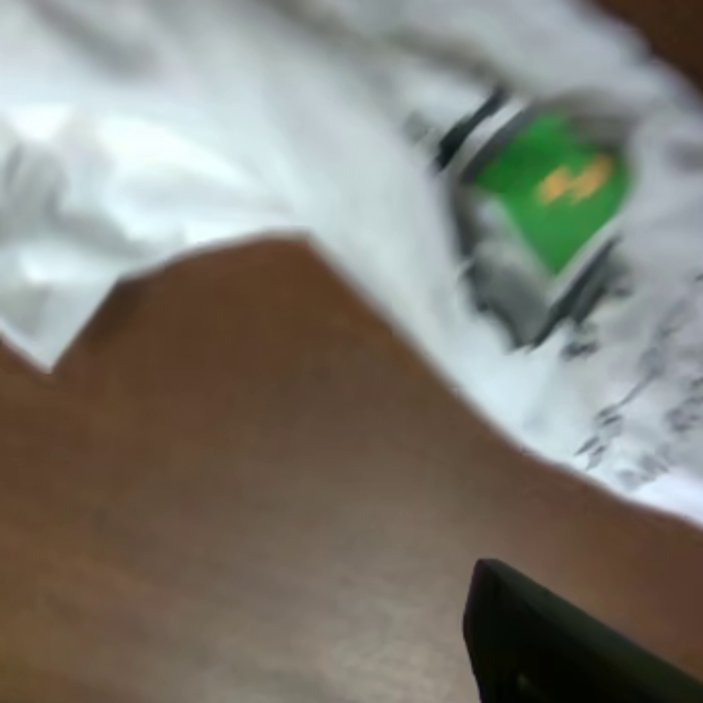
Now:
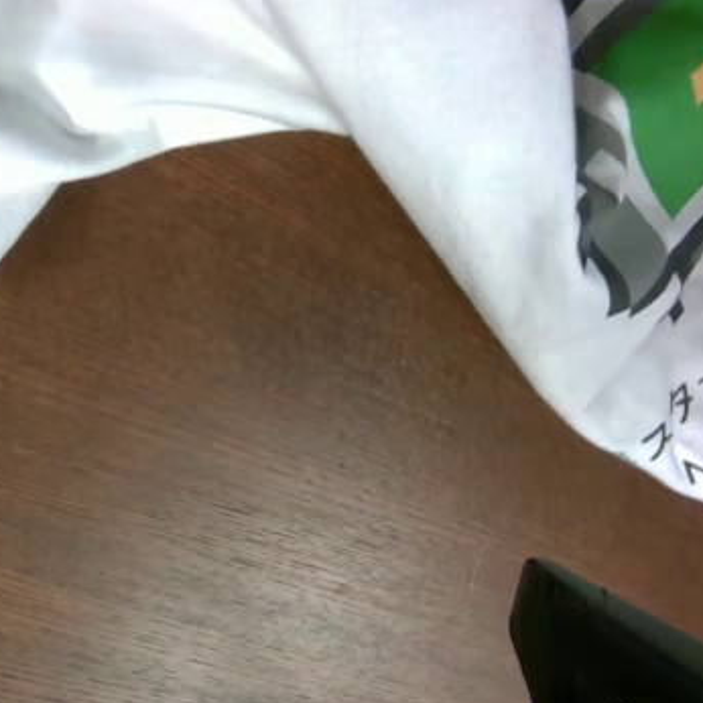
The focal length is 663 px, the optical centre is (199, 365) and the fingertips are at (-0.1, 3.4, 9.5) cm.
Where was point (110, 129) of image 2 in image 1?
[152, 237]
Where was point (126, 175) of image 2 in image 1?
[164, 272]
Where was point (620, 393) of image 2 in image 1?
[555, 415]
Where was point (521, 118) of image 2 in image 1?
[411, 221]
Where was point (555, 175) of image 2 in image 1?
[446, 255]
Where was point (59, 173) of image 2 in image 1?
[120, 268]
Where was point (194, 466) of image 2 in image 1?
[224, 476]
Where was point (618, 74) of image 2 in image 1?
[492, 183]
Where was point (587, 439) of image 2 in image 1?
[532, 450]
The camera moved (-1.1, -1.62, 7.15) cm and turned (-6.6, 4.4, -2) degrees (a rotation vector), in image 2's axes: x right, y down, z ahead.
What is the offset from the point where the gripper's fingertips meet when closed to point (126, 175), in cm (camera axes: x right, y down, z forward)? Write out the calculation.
Same point in image 1: (164, 272)
Lens distortion: small, but the shift is too small to rely on once the turn is undone
Depth by eye ≈ 17.0 cm
Right of the camera = (x - centre x) × depth / focal length = (126 - 199) × 17.0 / 663 = -1.9 cm
Down from the camera = (y - centre y) × depth / focal length = (175 - 365) × 17.0 / 663 = -4.9 cm
From the fingertips = (right, down, depth) - fingertips = (-1.9, -4.9, 17.0) - (-0.1, 3.4, 9.5) = (-1.8, -8.3, 7.5) cm
Between the fingers? no
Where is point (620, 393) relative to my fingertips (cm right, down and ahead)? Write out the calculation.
Same point in image 1: (555, 415)
Lens distortion: small
Corrected for the turn = (555, 415) rotated by (6.6, -4.4, 2) degrees = (490, 349)
Disparity in x = 490 - 620 = -130 px
Pixels from centre = 490 - 199 = 291 px
Depth = (focal length × move right - pixels from centre × move ahead) / disparity = (663 × (-1.1) - 291 × 7.15) / (-130) = (-729.3 - 2080.65) / (-130) = -2809.95 / (-130) = 21.6 cm
Right of the camera ≈ 13.9 cm
Down from the camera ≈ 0.9 cm
From the fingertips = (right, down, depth) - fingertips = (13.9, 0.9, 21.6) - (-0.1, 3.4, 9.5) = (14.0, -2.5, 12.1) cm
Between the fingers? no
